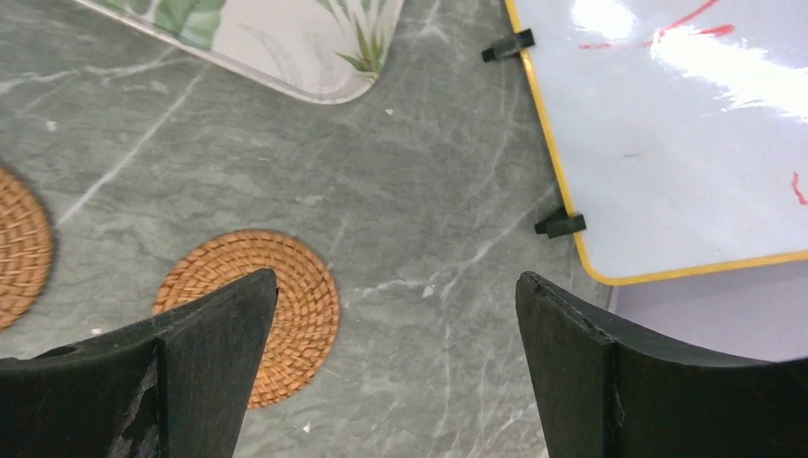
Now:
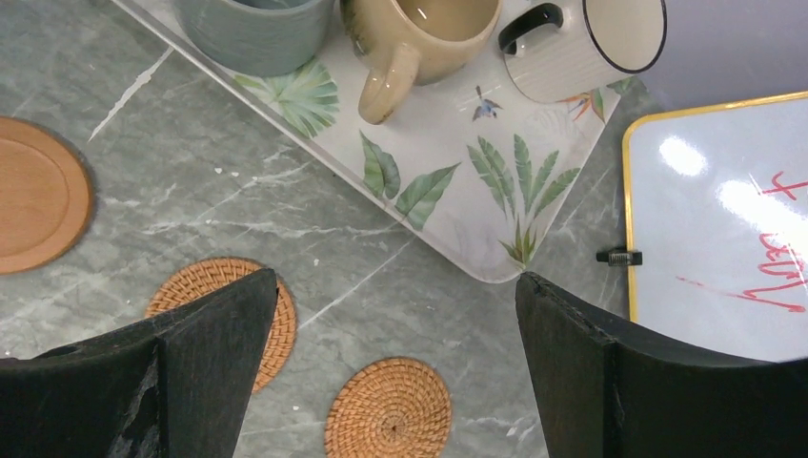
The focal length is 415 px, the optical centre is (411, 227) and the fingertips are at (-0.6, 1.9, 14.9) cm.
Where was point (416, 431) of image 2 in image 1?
[291, 318]
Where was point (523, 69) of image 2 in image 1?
out of view
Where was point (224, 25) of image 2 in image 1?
out of view
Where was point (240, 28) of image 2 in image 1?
out of view
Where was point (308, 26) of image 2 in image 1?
out of view
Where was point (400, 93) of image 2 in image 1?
out of view
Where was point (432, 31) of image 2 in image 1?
out of view
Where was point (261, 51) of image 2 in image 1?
out of view
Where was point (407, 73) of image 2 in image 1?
out of view
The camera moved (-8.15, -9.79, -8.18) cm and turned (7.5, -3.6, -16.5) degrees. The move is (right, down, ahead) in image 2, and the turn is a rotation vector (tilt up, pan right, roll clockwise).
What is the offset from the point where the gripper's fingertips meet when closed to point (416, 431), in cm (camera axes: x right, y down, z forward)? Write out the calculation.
Same point in image 1: (291, 318)
Lens distortion: small
Corrected for the turn = (291, 318) rotated by (-7.5, 3.6, 16.5) degrees = (286, 339)
Shift in x = 286 - 416 = -130 px
Pixels from centre = 286 - 411 = -125 px
Depth = (focal length * move right - pixels from centre * move ahead) / shift = (415 * (-8.15) - (-125) * (-8.18)) / (-130) = (-3382.25 - 1022.5) / (-130) = -4404.75 / (-130) = 33.9 cm
Right of the camera ~ 0.4 cm
Down from the camera ~ 16.8 cm
Offset = (right, down, depth) - fingertips = (0.4, 16.8, 33.9) - (-0.6, 1.9, 14.9) = (1.0, 14.9, 19.0) cm
Would the fingertips close on that exact spot? no
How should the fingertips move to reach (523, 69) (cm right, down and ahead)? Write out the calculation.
Same point in image 1: out of view, so can't triangulate
Depth by eye ~ 34.8 cm
Right of the camera = (x - centre x) * depth / focal length = (523 - 411) * 34.8 / 415 = 9.4 cm
Down from the camera = (y - centre y) * depth / focal length = (69 - 227) * 34.8 / 415 = -13.2 cm
Offset = (right, down, depth) - fingertips = (9.4, -13.2, 34.8) - (-0.6, 1.9, 14.9) = (10.0, -15.1, 19.9) cm
Would the fingertips close on that exact spot? no
